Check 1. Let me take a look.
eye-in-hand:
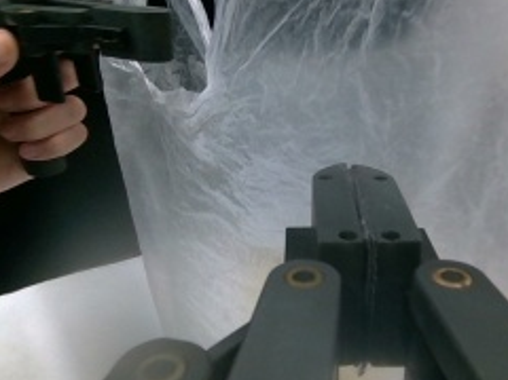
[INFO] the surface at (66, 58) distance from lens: 271 millimeters
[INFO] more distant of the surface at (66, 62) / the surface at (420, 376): The surface at (66, 62)
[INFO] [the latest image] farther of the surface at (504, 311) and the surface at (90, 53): The surface at (90, 53)
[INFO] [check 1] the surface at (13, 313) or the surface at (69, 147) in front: The surface at (69, 147)
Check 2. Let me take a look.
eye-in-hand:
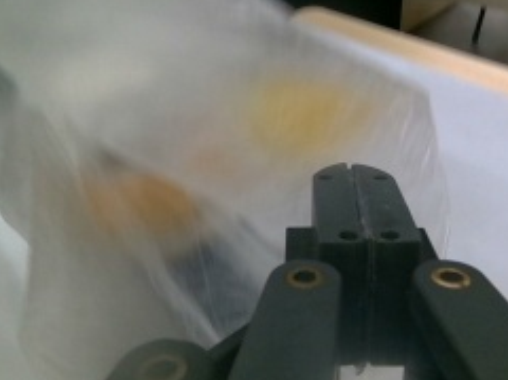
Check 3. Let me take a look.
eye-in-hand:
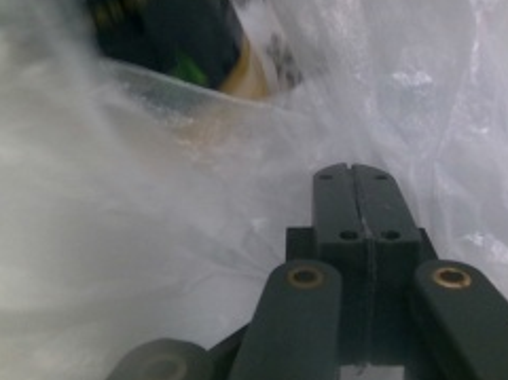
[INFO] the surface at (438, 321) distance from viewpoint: 60 millimeters
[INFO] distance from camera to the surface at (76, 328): 139 millimeters
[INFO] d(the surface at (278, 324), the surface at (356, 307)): 23 millimeters
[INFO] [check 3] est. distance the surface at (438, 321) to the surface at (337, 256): 23 millimeters
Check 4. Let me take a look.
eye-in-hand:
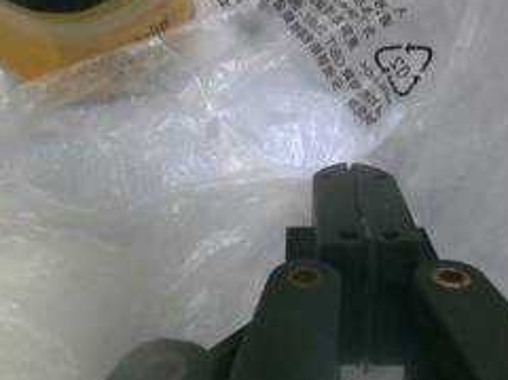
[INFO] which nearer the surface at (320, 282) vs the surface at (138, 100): The surface at (320, 282)
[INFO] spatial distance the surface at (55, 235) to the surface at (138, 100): 44 millimeters
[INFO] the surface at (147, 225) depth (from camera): 133 millimeters
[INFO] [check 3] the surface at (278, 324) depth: 61 millimeters
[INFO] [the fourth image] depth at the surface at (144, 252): 131 millimeters
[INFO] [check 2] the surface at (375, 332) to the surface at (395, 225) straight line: 20 millimeters
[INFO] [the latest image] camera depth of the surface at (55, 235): 132 millimeters
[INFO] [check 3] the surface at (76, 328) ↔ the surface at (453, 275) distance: 110 millimeters
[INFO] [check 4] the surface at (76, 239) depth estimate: 132 millimeters
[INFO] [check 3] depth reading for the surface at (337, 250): 79 millimeters
